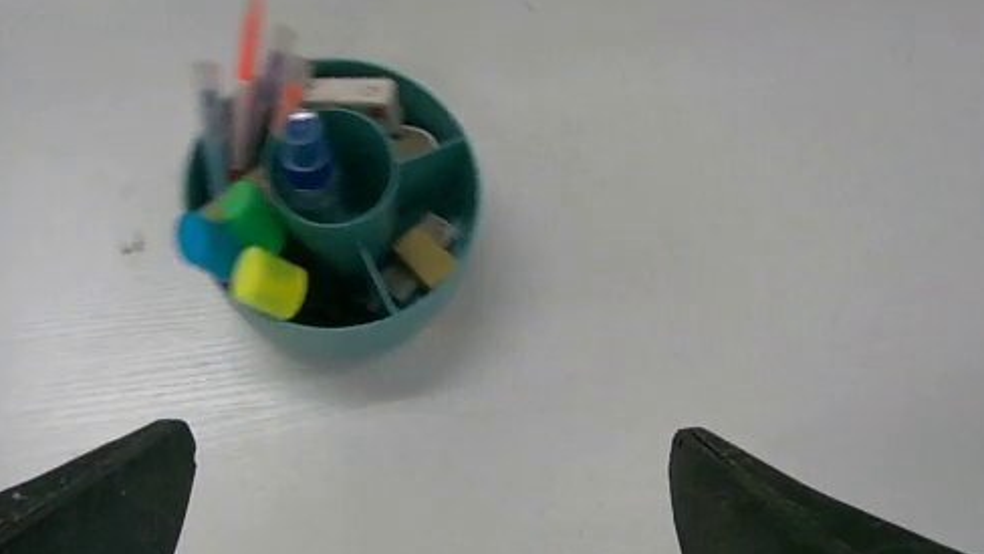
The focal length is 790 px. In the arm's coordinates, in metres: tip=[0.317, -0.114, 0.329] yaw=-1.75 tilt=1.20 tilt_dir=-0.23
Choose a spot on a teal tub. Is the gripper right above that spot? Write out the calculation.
Teal tub: at (347, 335)
Where the gripper would land: (375, 547)
Gap right in the picture ≈ -0.020 m
Gap up in the picture ≈ 0.097 m
Picture right, in the arm's axes = (cos(yaw), sin(yaw)) = (cos(-1.75), sin(-1.75)) = (-0.178, -0.984)
Picture up, in the arm's axes = (-sin(yaw), cos(yaw)) = (0.984, -0.178)
Move = gap right * picture right + gap up * picture up = -0.020 * (-0.178, -0.984) + 0.097 * (0.984, -0.178) = (0.099, 0.002) m
New position = tip + move = (0.317, -0.114) + (0.099, 0.002) = (0.416, -0.112) m
Length of the move = sqrt(0.099^2 + 0.002^2) = 0.099 m
Lined up (within 0.02 m)? 0.099 >= 0.02, so no
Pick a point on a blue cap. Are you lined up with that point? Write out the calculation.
Blue cap: at (305, 164)
Where the gripper would land: (375, 547)
Gap right in the picture ≈ -0.041 m
Gap up in the picture ≈ 0.155 m
Picture right, in the arm's axes = (cos(yaw), sin(yaw)) = (cos(-1.75), sin(-1.75)) = (-0.178, -0.984)
Picture up, in the arm's axes = (-sin(yaw), cos(yaw)) = (0.984, -0.178)
Move = gap right * picture right + gap up * picture up = -0.041 * (-0.178, -0.984) + 0.155 * (0.984, -0.178) = (0.160, 0.013) m
New position = tip + move = (0.317, -0.114) + (0.160, 0.013) = (0.477, -0.101) m
Length of the move = sqrt(0.160^2 + 0.013^2) = 0.161 m
Lined up (within 0.02 m)? 0.161 >= 0.02, so no
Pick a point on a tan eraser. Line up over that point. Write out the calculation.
Tan eraser: at (424, 254)
Where the gripper would land: (375, 547)
Gap right in the picture ≈ 0.018 m
Gap up in the picture ≈ 0.152 m
Picture right, in the arm's axes = (cos(yaw), sin(yaw)) = (cos(-1.75), sin(-1.75)) = (-0.178, -0.984)
Picture up, in the arm's axes = (-sin(yaw), cos(yaw)) = (0.984, -0.178)
Move = gap right * picture right + gap up * picture up = 0.018 * (-0.178, -0.984) + 0.152 * (0.984, -0.178) = (0.146, -0.045) m
New position = tip + move = (0.317, -0.114) + (0.146, -0.045) = (0.463, -0.159) m
Length of the move = sqrt(0.146^2 + (-0.045)^2) = 0.153 m
Lined up already (within 0.02 m)? 0.153 >= 0.02, so no
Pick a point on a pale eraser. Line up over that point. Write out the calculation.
Pale eraser: at (355, 99)
Where the gripper would land: (375, 547)
Gap right in the picture ≈ -0.022 m
Gap up in the picture ≈ 0.219 m
Picture right, in the arm's axes = (cos(yaw), sin(yaw)) = (cos(-1.75), sin(-1.75)) = (-0.178, -0.984)
Picture up, in the arm's axes = (-sin(yaw), cos(yaw)) = (0.984, -0.178)
Move = gap right * picture right + gap up * picture up = -0.022 * (-0.178, -0.984) + 0.219 * (0.984, -0.178) = (0.219, -0.017) m
New position = tip + move = (0.317, -0.114) + (0.219, -0.017) = (0.536, -0.131) m
Length of the move = sqrt(0.219^2 + (-0.017)^2) = 0.220 m
Lined up already (within 0.02 m)? 0.220 >= 0.02, so no
